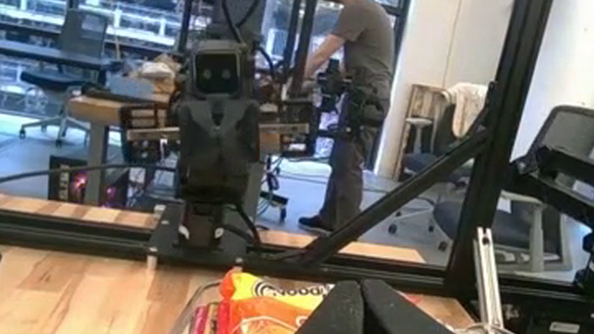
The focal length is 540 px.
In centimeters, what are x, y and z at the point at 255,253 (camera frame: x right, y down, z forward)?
(-5.5, 11.8, 71.7)

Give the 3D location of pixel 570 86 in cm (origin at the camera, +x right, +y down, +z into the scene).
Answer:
(192.6, -56.4, 375.2)

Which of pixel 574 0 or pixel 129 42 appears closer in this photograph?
pixel 574 0

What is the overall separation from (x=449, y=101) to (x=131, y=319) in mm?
3506

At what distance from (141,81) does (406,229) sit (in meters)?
2.119

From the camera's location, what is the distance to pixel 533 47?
0.667 m

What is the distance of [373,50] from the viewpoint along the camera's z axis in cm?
282.6

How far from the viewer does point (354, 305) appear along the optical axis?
9.0 cm

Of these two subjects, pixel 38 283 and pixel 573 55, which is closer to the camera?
pixel 38 283

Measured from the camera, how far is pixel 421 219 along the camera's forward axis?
12.833 feet

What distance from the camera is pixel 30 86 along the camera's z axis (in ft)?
14.523

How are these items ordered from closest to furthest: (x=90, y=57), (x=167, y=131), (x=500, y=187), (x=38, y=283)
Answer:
(x=167, y=131) → (x=38, y=283) → (x=500, y=187) → (x=90, y=57)

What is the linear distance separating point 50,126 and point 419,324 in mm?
4945

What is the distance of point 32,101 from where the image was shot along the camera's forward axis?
14.583ft

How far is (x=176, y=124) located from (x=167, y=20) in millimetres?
3902

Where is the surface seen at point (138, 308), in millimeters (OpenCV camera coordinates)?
(-169, 151, 564)

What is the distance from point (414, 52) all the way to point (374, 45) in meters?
1.687

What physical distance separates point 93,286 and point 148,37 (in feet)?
12.720

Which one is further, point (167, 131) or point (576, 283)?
point (576, 283)

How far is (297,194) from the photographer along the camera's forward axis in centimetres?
366.0

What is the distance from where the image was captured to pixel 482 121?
699 millimetres

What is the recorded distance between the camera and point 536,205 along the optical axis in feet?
7.032

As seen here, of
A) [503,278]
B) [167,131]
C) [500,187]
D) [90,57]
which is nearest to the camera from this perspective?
[167,131]
